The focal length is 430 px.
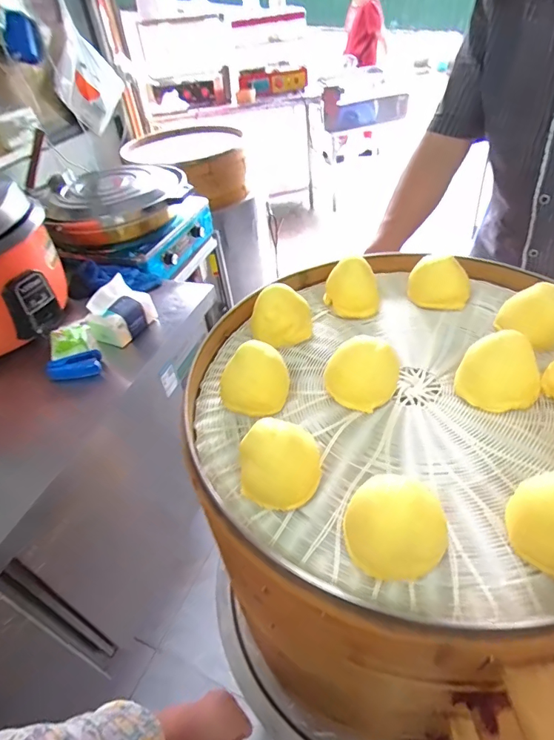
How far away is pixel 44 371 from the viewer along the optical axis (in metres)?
0.914

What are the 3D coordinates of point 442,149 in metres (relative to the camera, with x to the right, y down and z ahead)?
(0.291, -0.387, 0.754)

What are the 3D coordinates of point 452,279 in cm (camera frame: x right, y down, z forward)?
(22.6, -11.6, 55.5)

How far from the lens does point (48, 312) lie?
3.067 feet

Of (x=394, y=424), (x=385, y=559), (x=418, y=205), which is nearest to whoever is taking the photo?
(x=385, y=559)

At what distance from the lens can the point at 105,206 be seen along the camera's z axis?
1310mm

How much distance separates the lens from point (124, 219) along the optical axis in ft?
3.971

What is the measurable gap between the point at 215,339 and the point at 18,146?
1261 millimetres

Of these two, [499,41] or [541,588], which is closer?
[541,588]

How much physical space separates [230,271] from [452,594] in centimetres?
171.8

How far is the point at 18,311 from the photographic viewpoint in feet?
2.905

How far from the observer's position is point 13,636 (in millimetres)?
738

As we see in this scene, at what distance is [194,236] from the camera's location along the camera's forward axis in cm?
140.1

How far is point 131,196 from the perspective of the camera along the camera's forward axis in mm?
1306

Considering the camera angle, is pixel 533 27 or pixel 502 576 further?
pixel 533 27

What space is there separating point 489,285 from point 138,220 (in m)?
1.001

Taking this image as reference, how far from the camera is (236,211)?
68.52 inches

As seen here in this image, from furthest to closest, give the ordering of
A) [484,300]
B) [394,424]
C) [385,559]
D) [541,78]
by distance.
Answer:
[541,78] > [484,300] > [394,424] > [385,559]

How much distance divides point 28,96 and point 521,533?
66.51 inches

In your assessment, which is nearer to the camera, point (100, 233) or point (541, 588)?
point (541, 588)

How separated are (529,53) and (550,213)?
238 millimetres

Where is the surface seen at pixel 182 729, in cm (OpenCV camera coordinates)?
(-9.4, 36.0, 42.9)

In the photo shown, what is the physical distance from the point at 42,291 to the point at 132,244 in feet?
1.323
